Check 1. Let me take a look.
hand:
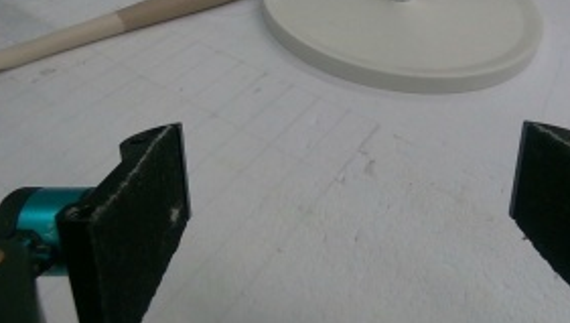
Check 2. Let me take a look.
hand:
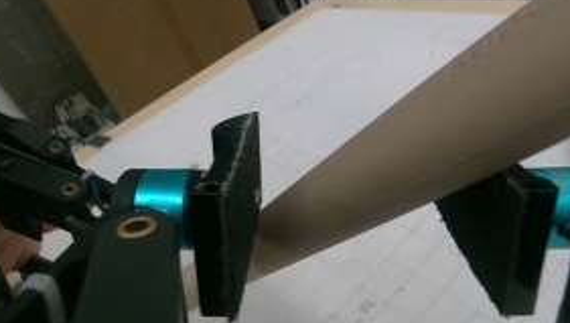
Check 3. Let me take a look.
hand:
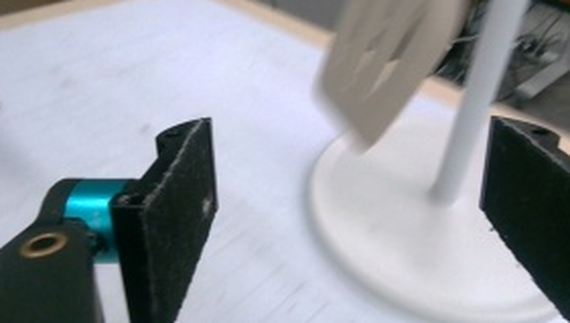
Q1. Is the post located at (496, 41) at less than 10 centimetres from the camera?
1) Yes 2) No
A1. 2

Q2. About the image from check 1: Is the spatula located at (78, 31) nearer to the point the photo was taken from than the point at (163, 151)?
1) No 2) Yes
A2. 1

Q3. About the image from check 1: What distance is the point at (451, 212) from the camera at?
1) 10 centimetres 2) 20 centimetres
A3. 2

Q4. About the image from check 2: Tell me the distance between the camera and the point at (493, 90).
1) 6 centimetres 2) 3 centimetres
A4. 1

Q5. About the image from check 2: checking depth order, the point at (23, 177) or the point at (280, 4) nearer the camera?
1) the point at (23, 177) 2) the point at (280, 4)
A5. 1

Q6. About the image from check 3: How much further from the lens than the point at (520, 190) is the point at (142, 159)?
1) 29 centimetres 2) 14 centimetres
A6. 1

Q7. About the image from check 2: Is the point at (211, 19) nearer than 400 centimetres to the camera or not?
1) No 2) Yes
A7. 2

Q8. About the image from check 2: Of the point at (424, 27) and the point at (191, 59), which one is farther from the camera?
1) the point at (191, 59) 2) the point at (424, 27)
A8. 1

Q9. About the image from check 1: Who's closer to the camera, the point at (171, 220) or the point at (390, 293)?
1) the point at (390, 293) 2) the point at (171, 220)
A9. 2

